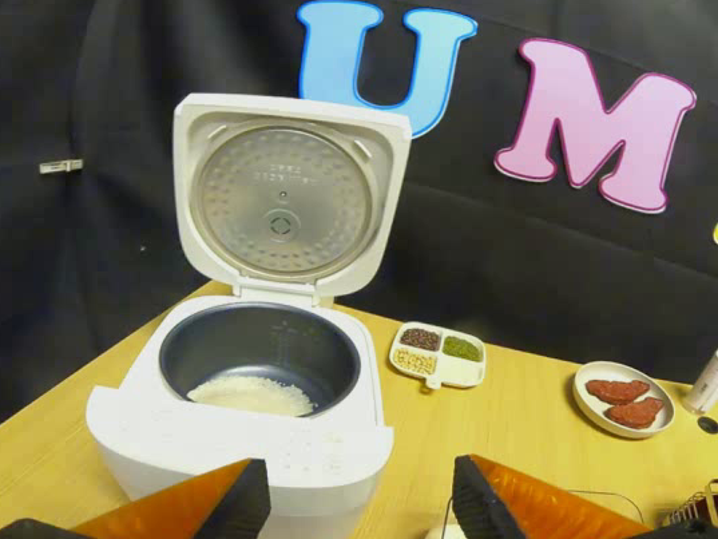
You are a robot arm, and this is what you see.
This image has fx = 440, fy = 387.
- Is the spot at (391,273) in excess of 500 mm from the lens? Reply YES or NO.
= YES.
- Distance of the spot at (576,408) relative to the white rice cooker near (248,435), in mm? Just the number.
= 549
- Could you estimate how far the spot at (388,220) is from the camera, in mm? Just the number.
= 443
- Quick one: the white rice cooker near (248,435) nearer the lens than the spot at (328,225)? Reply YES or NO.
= YES.
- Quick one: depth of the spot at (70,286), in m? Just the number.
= 0.830
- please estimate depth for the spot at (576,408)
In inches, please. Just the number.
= 23.0
